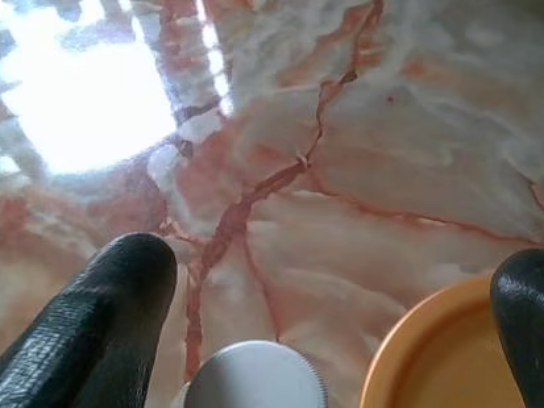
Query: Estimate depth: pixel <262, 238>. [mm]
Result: It's 274 mm away.
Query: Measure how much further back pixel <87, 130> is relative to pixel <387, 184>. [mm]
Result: Pixel <87, 130> sits 52 mm further back.
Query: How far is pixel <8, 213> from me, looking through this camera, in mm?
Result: The camera is 302 mm from pixel <8, 213>.
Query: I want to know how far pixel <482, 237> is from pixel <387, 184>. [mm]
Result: Straight line: 56 mm.
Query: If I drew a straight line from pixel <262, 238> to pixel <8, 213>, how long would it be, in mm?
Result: Straight line: 144 mm.
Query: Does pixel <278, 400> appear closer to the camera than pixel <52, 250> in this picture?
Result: Yes
